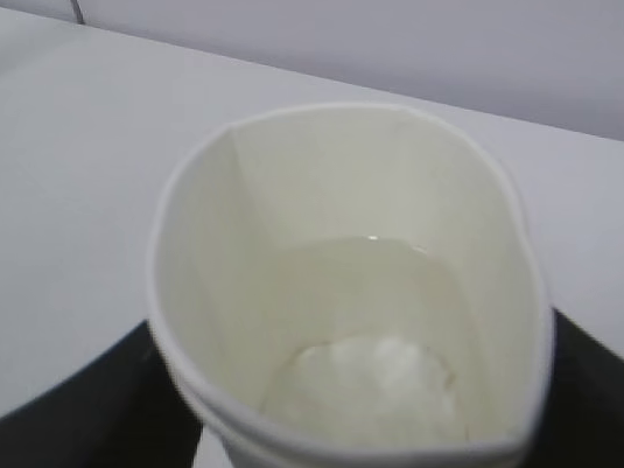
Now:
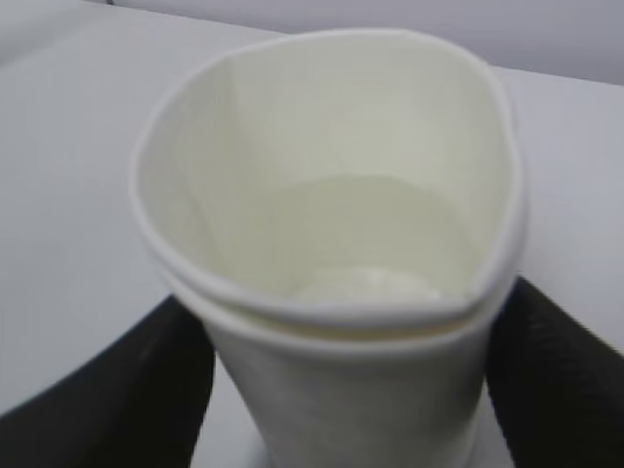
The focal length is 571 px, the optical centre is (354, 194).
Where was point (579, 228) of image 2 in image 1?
[554, 302]
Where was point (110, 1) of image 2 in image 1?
[81, 20]
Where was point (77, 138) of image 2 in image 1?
[37, 179]
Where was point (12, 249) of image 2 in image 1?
out of view
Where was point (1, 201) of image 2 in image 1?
out of view
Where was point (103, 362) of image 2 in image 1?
on the gripper
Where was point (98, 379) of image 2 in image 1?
on the gripper
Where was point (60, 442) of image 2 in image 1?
on the gripper
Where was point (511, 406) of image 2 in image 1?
on the gripper
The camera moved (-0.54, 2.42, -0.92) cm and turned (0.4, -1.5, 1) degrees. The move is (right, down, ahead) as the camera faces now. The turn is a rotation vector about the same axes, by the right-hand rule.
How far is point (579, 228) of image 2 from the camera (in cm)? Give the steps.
Match in image 1: (554, 302)
Lens distortion: small
Without the rotation = (554, 302) rotated by (-0.4, 1.5, -1) degrees = (573, 304)
Parallax in y = 304 - 228 = 76 px
Pixels from centre = 304 - 194 = 110 px
Depth = (focal length * move down - pixels from centre * move ahead) / parallax = (571 * 2.42 - 110 * (-0.92)) / 76 = (1381.82 - (-101.2)) / 76 = 1483.02 / 76 = 19.5 cm
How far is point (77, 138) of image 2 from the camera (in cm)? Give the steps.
Match in image 1: (37, 179)
Lens distortion: small
Without the rotation = (37, 179) rotated by (-0.4, 1.5, -1) degrees = (56, 188)
Parallax in y = 188 - 138 = 50 px
Pixels from centre = 188 - 194 = -6 px
Depth = (focal length * move down - pixels from centre * move ahead) / parallax = (571 * 2.42 - (-6) * (-0.92)) / 50 = (1381.82 - 5.52) / 50 = 1376.3 / 50 = 27.5 cm
